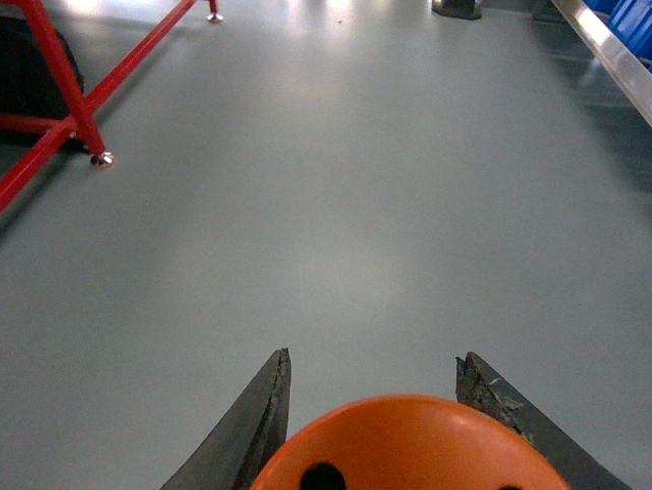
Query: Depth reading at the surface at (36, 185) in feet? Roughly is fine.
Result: From where the picture was taken, the surface at (36, 185) is about 5 ft away.
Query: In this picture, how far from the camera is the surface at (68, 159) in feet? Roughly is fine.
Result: Along the camera's viewing axis, the surface at (68, 159) is 5 ft out.
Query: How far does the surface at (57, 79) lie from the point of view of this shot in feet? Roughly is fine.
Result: Seen from the camera, the surface at (57, 79) lies at a depth of 4 ft.
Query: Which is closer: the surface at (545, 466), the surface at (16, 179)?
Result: When the surface at (545, 466) and the surface at (16, 179) are compared by distance to the camera, the closer is the surface at (545, 466).
